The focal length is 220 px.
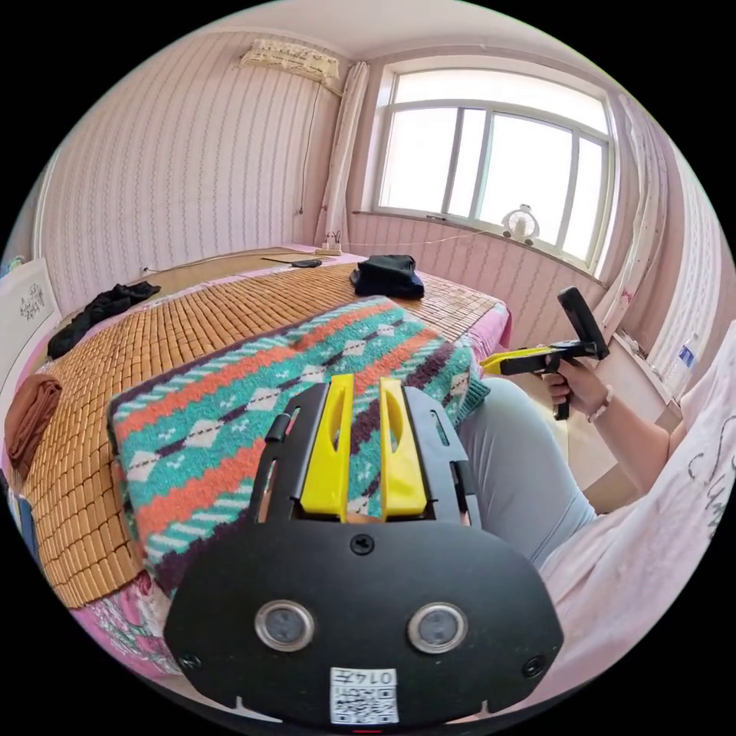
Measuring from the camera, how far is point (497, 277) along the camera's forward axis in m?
1.563

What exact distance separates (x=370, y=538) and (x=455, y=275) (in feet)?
7.062

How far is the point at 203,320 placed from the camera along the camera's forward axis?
1.768 ft

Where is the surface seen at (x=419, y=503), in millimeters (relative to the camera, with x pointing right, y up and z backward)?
(16, -41, -61)

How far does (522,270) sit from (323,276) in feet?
5.203

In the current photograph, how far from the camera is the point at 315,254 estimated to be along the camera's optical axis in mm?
1574

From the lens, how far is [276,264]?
1198mm

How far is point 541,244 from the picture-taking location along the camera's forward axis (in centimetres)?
123.2

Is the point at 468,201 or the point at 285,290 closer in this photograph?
the point at 285,290

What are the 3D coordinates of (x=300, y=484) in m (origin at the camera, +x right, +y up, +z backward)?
(-0.024, -0.037, -0.065)

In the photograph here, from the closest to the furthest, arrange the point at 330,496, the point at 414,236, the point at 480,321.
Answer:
the point at 330,496
the point at 480,321
the point at 414,236

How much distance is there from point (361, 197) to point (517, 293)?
193.5cm

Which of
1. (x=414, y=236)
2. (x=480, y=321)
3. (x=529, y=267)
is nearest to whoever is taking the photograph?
(x=480, y=321)

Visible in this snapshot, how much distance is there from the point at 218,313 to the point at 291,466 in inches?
28.71

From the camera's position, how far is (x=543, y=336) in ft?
4.907

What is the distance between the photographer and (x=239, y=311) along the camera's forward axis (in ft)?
1.981

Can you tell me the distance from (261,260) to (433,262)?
5.004 ft

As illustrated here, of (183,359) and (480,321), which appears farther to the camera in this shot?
(480,321)

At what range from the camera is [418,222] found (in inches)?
70.04

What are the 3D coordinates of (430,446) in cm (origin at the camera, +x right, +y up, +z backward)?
(2.4, -2.8, -8.0)

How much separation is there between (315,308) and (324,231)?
7.029 feet

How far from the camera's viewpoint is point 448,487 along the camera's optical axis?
65 millimetres
